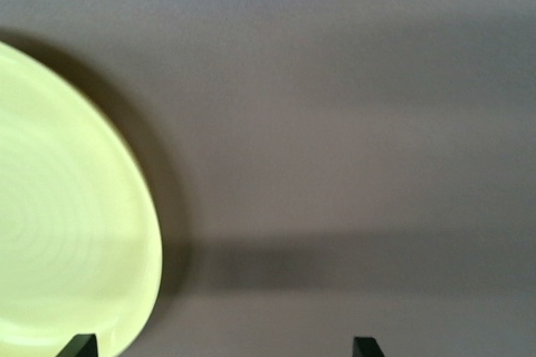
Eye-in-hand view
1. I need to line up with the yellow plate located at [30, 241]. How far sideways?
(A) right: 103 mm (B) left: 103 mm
B
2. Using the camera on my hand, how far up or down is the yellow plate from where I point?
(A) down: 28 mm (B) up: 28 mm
B
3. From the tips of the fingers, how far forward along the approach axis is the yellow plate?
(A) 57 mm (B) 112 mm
A
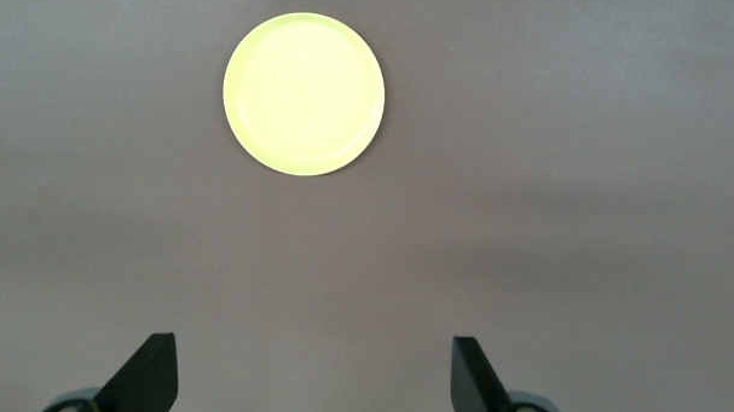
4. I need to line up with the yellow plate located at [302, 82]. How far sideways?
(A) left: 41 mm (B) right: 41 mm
A
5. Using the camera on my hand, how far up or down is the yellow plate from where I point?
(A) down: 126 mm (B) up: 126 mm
B
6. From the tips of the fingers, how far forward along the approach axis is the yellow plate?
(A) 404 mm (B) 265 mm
A
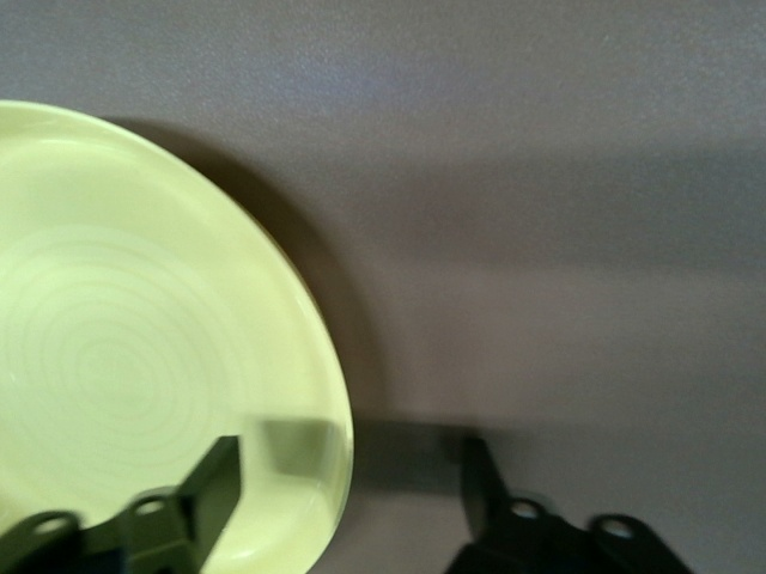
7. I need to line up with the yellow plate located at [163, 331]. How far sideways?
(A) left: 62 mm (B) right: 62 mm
A
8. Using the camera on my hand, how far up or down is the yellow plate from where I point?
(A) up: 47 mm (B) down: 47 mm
A
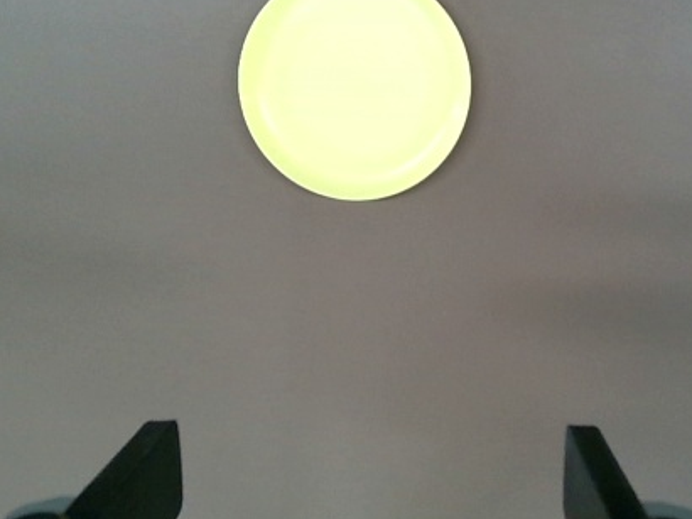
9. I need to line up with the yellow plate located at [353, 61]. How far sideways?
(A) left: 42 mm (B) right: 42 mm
A
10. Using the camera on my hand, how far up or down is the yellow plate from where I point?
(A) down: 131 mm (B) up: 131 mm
B
